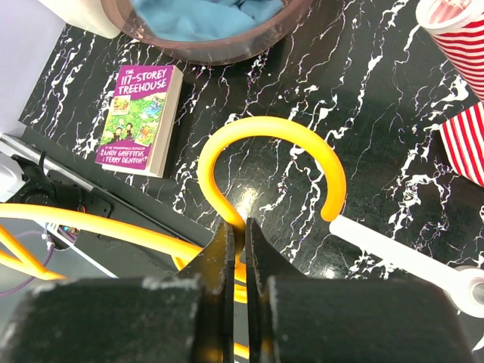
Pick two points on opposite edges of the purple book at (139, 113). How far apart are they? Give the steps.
True size ≈ 20.3 cm
Endpoints: (127, 171), (150, 65)
Size in the image = √((150 - 127)² + (171 - 65)²) = 108 px
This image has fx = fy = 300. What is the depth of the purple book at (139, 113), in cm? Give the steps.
Depth = focal length · true size / size in the image = 300 · 20.3 / 108 = 56.4 cm
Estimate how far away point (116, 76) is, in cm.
63.7
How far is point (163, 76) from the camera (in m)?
0.533
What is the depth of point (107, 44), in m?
0.662
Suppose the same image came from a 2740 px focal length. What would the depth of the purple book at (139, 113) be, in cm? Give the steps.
Depth = focal length · true size / size in the image = 2740 · 20.3 / 108 = 515.0 cm
